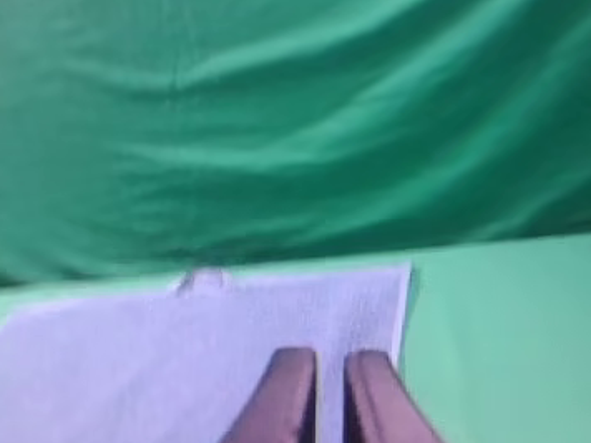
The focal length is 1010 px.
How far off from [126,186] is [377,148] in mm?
227

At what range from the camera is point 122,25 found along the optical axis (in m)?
0.804

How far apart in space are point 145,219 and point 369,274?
225 millimetres

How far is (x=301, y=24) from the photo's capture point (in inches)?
30.43

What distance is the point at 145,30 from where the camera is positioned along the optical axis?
2.631 ft

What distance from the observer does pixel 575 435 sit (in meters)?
0.575

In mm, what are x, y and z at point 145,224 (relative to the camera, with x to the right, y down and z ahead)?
(-133, 3, 894)

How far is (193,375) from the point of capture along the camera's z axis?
690 mm

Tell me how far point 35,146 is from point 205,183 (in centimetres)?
15.1

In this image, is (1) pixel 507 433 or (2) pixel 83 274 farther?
(2) pixel 83 274

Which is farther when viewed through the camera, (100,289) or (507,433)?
(100,289)

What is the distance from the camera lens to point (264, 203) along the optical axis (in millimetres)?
860

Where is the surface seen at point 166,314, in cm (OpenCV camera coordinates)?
(-9.8, 7.1, 77.1)

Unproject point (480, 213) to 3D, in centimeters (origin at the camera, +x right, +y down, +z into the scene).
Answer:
(15.1, -0.7, 81.9)

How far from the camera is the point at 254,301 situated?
2.520ft

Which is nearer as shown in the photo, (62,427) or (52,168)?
(62,427)

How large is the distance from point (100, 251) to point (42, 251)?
5.6cm

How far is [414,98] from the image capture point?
2.545 feet

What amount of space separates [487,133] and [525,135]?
1.14 inches

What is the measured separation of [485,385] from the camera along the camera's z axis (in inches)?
24.81

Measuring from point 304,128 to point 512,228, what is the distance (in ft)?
0.616
